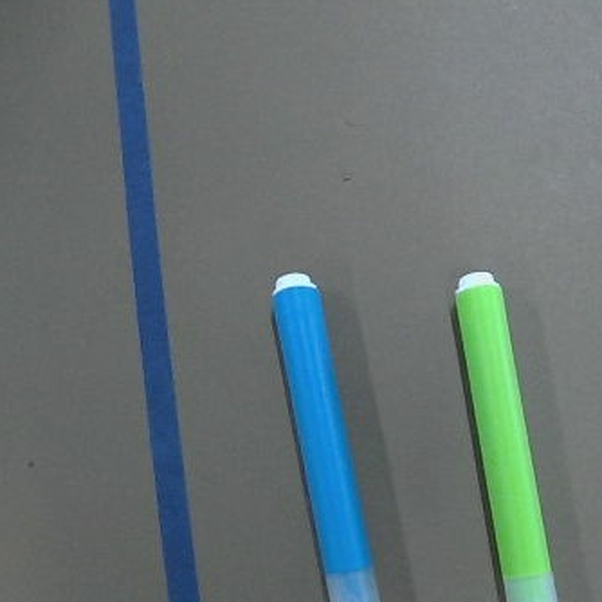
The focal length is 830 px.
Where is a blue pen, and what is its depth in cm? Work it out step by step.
Location: (328, 464)
Endpoints: (306, 487), (354, 478)
Size in the image = √((354 - 306)² + (487 - 478)²) = 49 px
Actual size ≈ 1.5 cm
Depth = focal length × actual size / size in the image = 830 × 1.5 / 49 = 25.4 cm
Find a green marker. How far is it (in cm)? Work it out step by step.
Location: (509, 467)
Endpoints: (488, 490), (534, 482)
Size in the image = √((534 - 488)² + (490 - 482)²) = 47 px
Actual size ≈ 1.5 cm
Depth = focal length × actual size / size in the image = 830 × 1.5 / 47 = 26.5 cm
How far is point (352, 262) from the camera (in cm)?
28.9
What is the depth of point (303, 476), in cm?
27.4
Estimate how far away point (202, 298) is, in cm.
28.9
